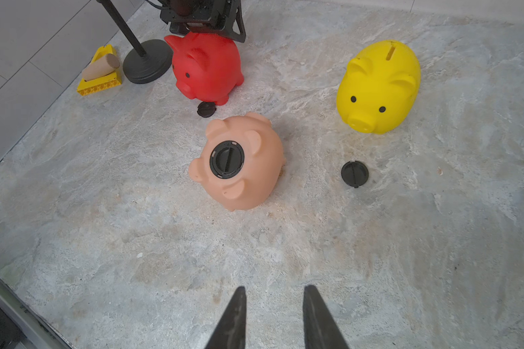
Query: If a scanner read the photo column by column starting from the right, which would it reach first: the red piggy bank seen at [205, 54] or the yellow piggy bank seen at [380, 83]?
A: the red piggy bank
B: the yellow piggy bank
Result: B
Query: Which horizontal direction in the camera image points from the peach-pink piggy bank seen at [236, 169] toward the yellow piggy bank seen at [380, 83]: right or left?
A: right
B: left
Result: A
